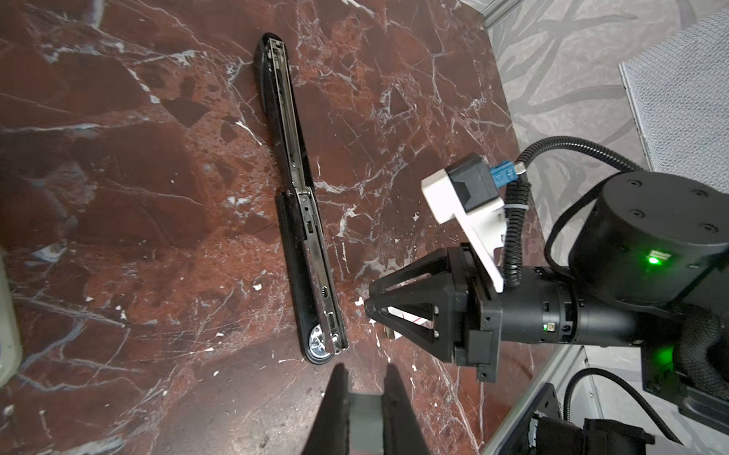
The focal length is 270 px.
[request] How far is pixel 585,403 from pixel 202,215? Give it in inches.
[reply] about 31.0 inches
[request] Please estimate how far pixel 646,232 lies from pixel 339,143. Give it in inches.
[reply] about 10.4 inches
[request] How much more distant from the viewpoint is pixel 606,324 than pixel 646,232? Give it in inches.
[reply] about 2.0 inches
